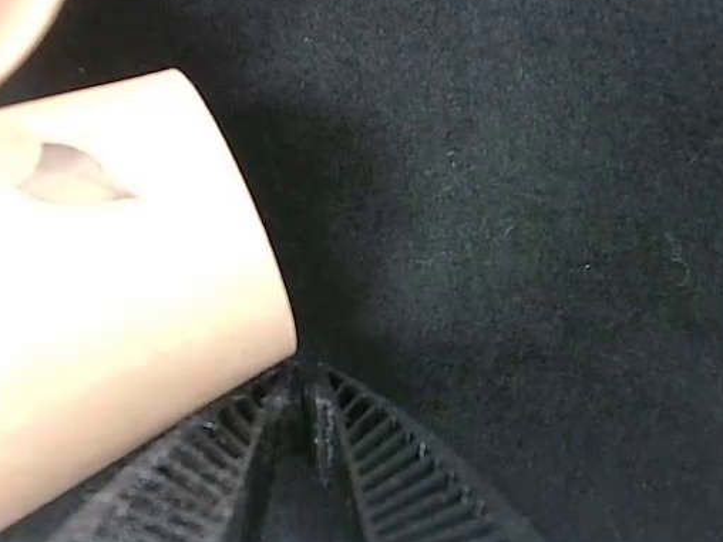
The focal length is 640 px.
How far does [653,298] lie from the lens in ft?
0.544

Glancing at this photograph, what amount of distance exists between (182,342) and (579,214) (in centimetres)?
10.7

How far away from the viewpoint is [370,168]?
16.1 cm

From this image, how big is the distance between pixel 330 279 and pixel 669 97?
98 millimetres

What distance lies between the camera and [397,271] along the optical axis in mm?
160

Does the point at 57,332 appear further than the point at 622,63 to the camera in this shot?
No

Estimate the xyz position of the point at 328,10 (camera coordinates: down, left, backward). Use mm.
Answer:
(-64, 8, -162)

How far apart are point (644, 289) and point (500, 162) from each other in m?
0.048

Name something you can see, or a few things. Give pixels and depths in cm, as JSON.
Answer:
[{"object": "stacked cup", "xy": [67, 312], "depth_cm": 9.6}]

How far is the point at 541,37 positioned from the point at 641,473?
4.43 inches

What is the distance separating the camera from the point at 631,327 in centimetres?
16.5

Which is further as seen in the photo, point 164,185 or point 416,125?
point 416,125

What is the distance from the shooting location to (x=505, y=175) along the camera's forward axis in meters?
0.164

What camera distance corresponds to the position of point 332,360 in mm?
157

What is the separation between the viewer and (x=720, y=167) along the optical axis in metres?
0.169

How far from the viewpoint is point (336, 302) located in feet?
0.517

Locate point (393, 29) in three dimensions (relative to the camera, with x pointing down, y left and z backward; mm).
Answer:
(-61, -8, -164)

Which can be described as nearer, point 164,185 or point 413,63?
point 164,185
